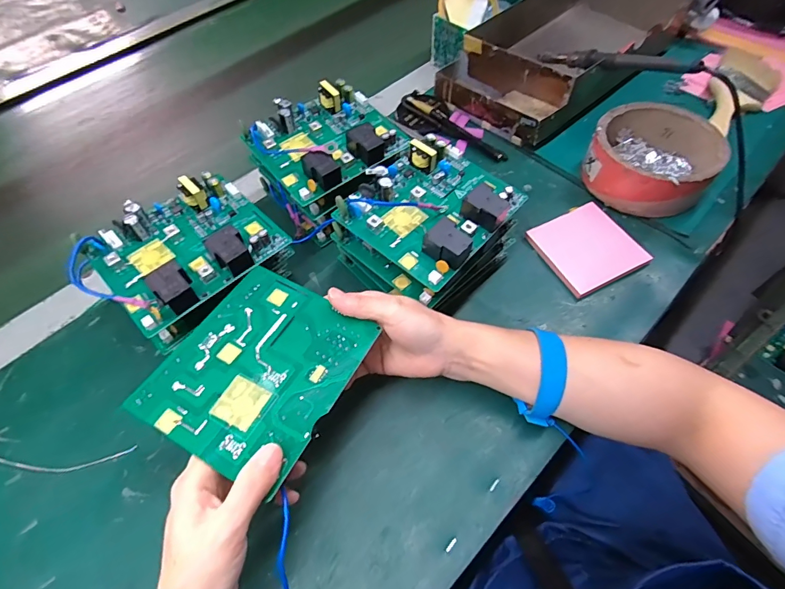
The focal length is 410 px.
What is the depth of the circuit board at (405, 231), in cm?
34.4
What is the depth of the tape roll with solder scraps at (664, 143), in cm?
44.1
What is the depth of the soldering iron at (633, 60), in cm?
46.7
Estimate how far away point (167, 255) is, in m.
0.319
